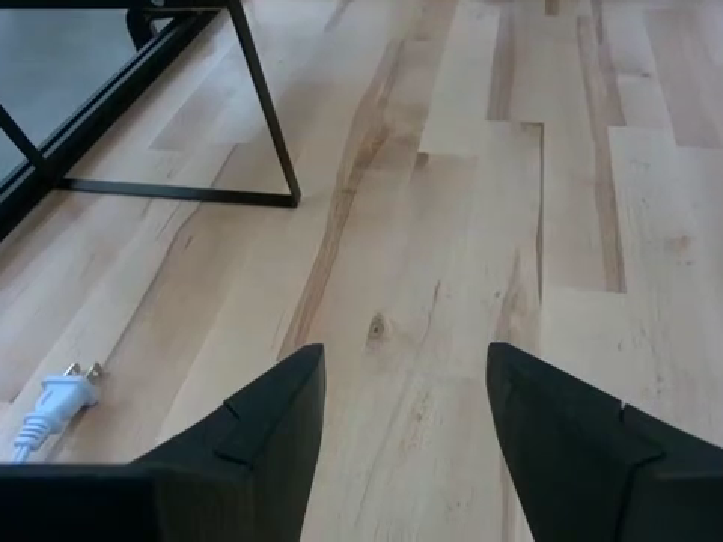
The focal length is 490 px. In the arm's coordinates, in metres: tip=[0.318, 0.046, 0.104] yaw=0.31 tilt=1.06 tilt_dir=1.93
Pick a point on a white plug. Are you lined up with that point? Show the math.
White plug: at (70, 392)
Going straight down, the gripper lands at: (421, 511)
Error right in the image: about -0.165 m
Error up in the image: about 0.053 m
Image right, in the arm's axes = (cos(yaw), sin(yaw)) = (cos(0.31), sin(0.31)) = (0.952, 0.305)
Image up, in the arm's axes = (-sin(yaw), cos(yaw)) = (-0.305, 0.952)
Move = error right * image right + error up * image up = -0.165 * (0.952, 0.305) + 0.053 * (-0.305, 0.952) = (-0.173, 0.000) m
Goal = tip + move = (0.318, 0.046) + (-0.173, 0.000) = (0.145, 0.046) m
Length of the move = sqrt((-0.173)^2 + 0.000^2) = 0.173 m
Lined up (within 0.02 m)? 0.173 >= 0.02, so no
